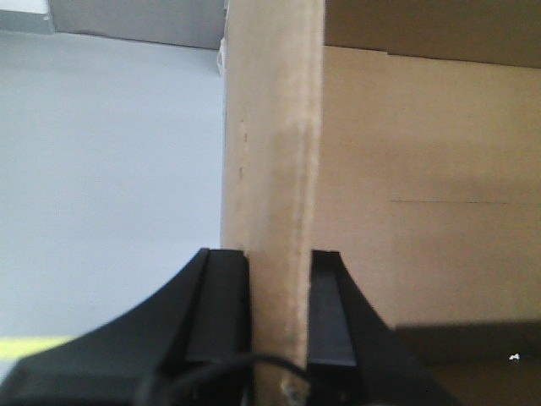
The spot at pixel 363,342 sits 7 cm from the camera.
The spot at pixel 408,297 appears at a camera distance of 35 cm.
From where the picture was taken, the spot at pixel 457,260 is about 34 cm away.
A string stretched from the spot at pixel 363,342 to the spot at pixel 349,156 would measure 28 cm.
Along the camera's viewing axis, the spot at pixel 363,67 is 38 cm out.
